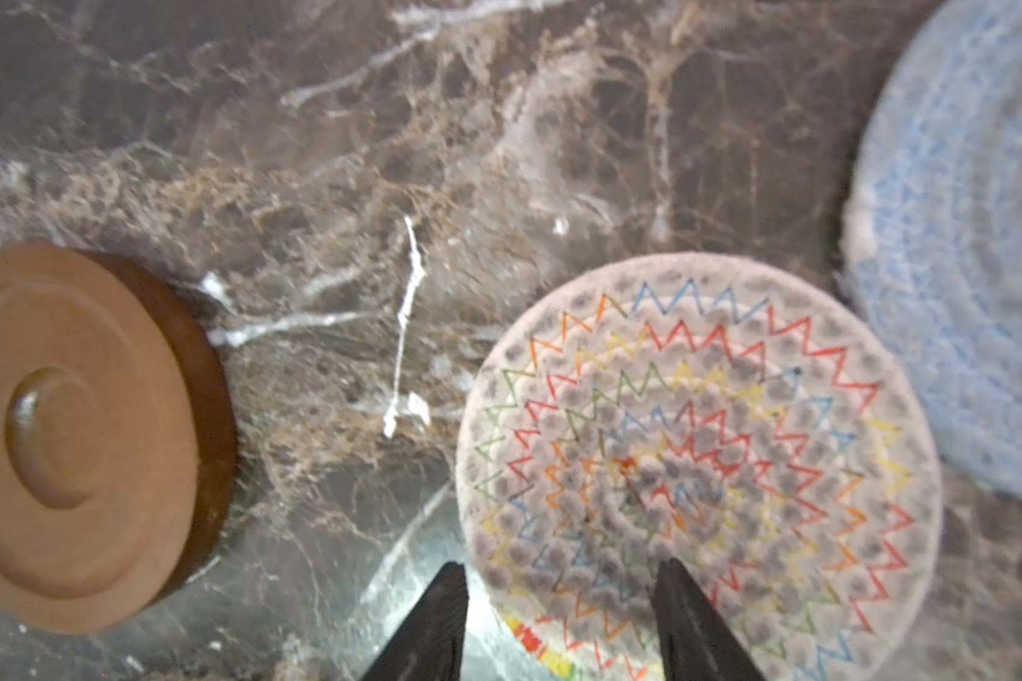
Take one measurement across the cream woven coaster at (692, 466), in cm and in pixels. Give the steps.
Physical size ~ 10.5 cm
Edges: (455, 484), (941, 484)
Size in the image = 941 - 455 = 486 px
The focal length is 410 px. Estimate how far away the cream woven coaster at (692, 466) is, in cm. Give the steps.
Distance from the camera = focal length * physical size / size in the image = 410 * 10.5 / 486 = 8.9 cm
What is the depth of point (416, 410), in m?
0.110
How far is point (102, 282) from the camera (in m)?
0.114
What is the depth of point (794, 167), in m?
0.092
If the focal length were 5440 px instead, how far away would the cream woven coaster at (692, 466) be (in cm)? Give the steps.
Distance from the camera = focal length * physical size / size in the image = 5440 * 10.5 / 486 = 117.5 cm
